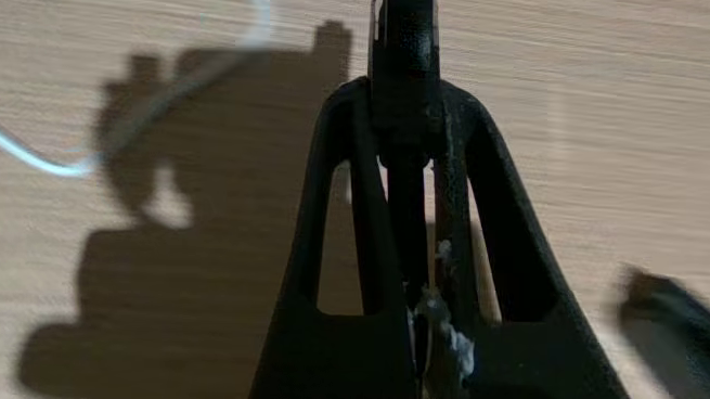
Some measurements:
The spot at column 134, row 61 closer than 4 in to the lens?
No
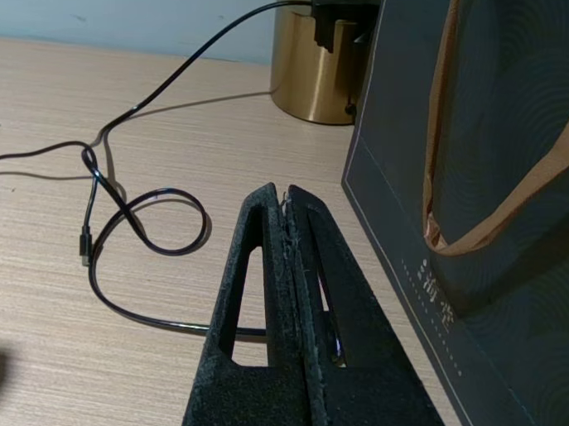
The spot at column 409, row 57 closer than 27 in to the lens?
Yes
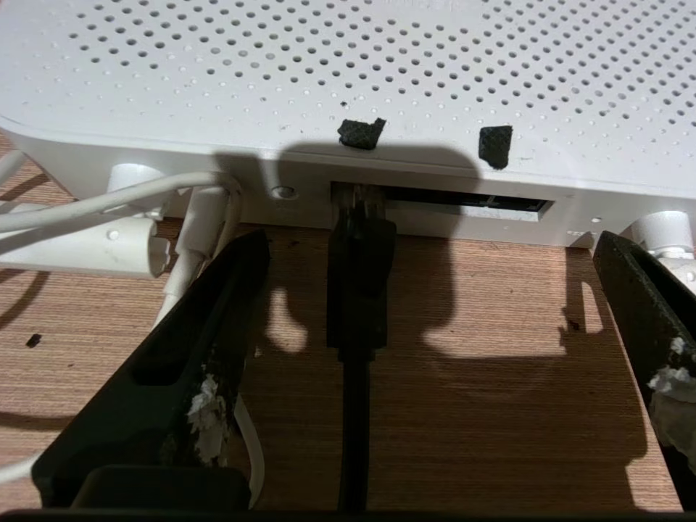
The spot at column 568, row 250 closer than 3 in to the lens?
No
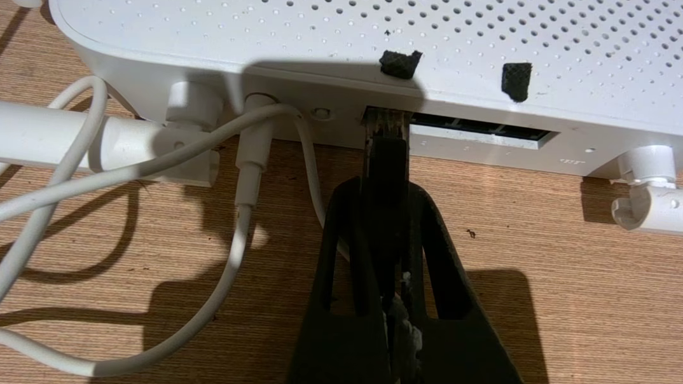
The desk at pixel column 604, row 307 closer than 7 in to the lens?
Yes
